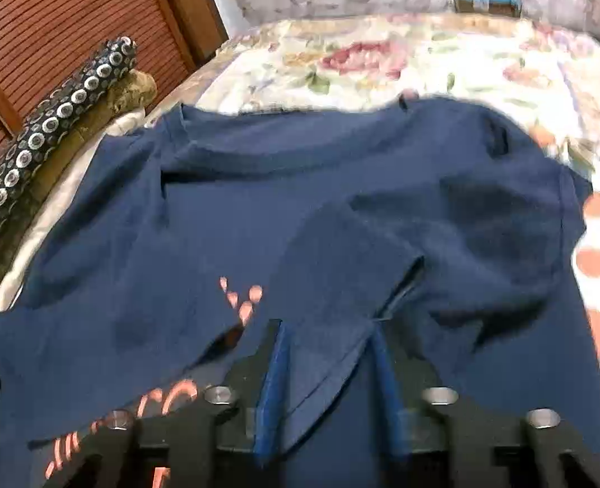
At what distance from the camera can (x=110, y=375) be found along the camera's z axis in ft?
0.445

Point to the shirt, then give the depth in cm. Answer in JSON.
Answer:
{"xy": [231, 208], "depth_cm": 17.5}

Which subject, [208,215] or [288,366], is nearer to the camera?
[288,366]

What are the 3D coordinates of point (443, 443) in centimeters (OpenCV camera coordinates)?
(2.9, 4.1, 5.9)

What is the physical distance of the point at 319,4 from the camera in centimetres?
163.4

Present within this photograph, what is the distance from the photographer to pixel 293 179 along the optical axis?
18.0 centimetres

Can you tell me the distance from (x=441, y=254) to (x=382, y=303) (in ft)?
0.099

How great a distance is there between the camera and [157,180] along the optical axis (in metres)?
0.200

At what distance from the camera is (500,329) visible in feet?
0.338

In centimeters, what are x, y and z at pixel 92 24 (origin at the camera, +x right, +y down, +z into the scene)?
(-62.0, -62.5, 73.4)

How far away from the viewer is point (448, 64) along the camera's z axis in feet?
2.414

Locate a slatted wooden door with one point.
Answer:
(29, 7)

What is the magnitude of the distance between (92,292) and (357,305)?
0.471 feet

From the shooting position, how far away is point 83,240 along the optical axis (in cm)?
19.0

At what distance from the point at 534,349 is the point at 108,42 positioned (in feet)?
1.361

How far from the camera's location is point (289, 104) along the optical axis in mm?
761

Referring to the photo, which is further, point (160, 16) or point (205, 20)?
point (205, 20)

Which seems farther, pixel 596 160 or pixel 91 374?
pixel 596 160

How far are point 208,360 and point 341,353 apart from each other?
2.09 inches
